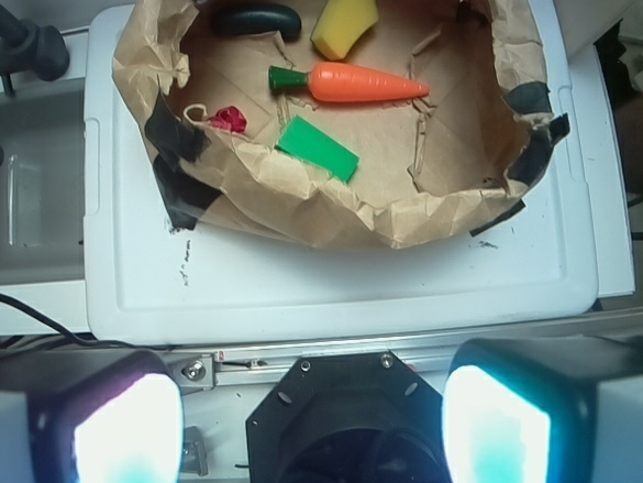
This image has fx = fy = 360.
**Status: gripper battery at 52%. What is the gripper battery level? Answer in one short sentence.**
The gripper battery is at 52%.

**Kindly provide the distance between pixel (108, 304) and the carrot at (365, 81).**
The straight-line distance between pixel (108, 304) and the carrot at (365, 81) is 26 cm.

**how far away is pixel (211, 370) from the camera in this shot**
Pixel (211, 370) appears at a camera distance of 26 cm.

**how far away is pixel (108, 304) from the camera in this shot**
In this image, the depth of pixel (108, 304) is roughly 26 cm.

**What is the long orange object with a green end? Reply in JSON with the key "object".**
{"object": "carrot"}

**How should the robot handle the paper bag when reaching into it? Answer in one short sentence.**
Reach in through the open top and avoid snagging or tearing the paper edges.

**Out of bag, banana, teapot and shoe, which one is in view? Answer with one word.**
Bag

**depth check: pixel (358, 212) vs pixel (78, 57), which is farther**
In this photo, of pixel (358, 212) and pixel (78, 57), the more distant one is pixel (78, 57).

